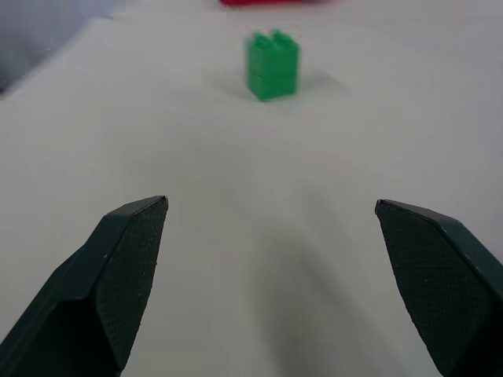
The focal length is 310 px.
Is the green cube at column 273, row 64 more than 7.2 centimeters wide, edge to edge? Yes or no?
no
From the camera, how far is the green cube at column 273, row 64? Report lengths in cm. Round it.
24 centimeters
